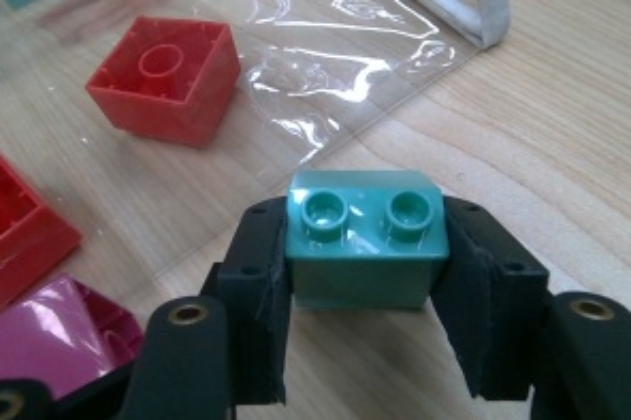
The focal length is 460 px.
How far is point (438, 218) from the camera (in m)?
0.09
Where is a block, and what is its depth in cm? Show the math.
Pixel: (163, 82)
Edges: (103, 64), (233, 90)
Apparent size = sqrt((233 - 103)^2 + (90 - 64)^2) = 133 px
Real size: about 3.7 cm
Depth = focal length * real size / apparent size = 460 * 3.7 / 133 = 12.8 cm
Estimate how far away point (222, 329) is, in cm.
6.2
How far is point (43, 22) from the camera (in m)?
0.17
